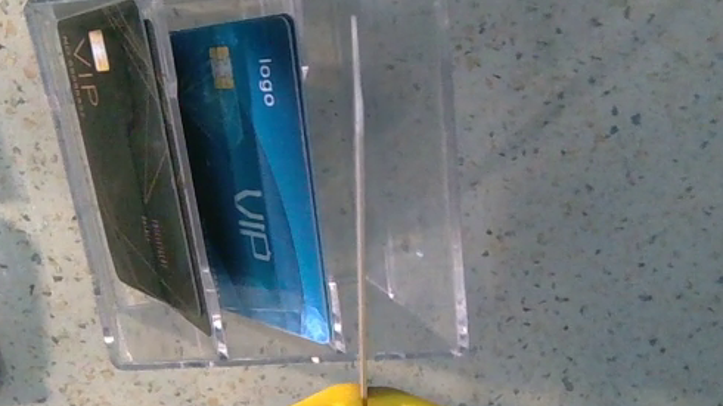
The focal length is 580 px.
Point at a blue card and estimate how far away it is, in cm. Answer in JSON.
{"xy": [236, 68], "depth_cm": 14.9}
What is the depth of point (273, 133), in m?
0.147
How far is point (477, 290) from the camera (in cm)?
22.0
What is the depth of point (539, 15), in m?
0.195
